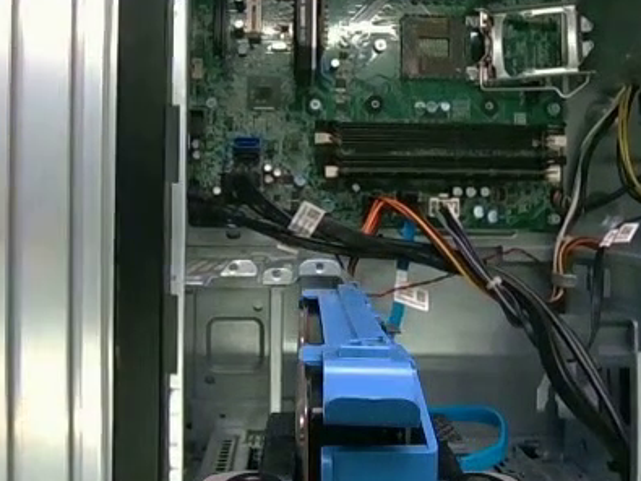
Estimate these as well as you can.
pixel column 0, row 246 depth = 17 in
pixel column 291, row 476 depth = 5 in
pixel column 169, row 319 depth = 10 in
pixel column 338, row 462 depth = 5 in
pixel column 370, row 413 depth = 5 in
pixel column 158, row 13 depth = 10 in
